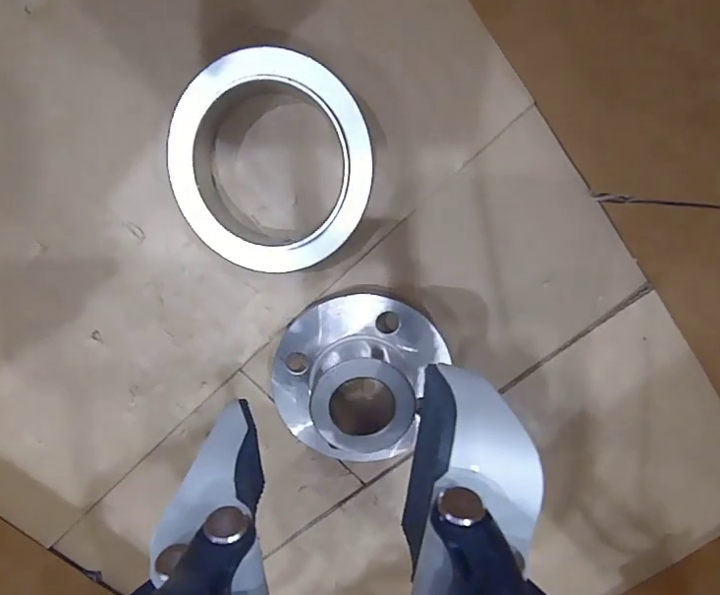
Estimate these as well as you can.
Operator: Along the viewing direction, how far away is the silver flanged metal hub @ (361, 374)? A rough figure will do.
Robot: 14cm
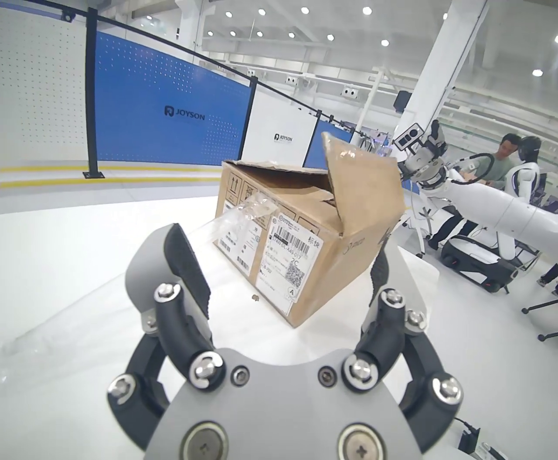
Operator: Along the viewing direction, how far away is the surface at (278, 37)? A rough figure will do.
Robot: 550cm
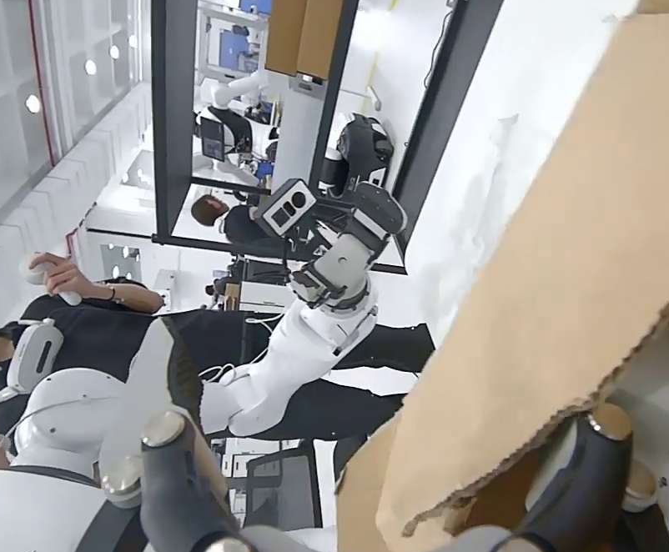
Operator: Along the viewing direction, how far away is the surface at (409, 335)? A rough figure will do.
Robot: 101cm
